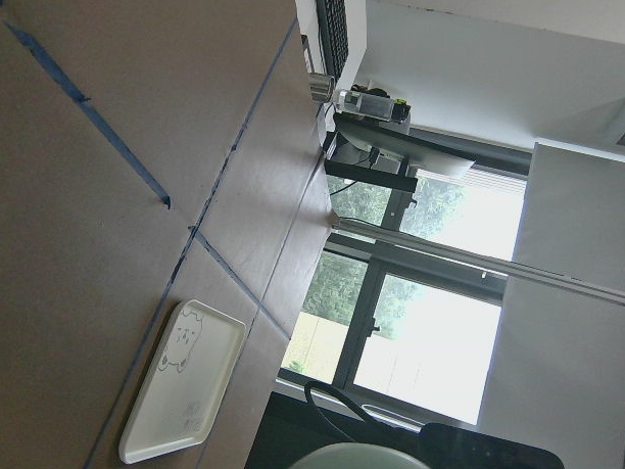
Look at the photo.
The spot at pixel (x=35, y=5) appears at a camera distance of 32.7 cm.
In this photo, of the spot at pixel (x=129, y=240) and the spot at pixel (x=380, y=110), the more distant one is the spot at pixel (x=380, y=110).
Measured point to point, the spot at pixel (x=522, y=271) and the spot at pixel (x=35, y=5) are 133.8 cm apart.
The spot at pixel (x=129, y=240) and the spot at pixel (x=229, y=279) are 31.0 cm apart.
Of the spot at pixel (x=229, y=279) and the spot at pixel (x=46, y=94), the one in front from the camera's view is the spot at pixel (x=46, y=94).
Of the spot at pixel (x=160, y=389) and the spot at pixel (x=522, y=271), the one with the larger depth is the spot at pixel (x=522, y=271).
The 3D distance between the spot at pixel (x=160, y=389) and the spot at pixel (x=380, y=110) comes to 113.1 cm.
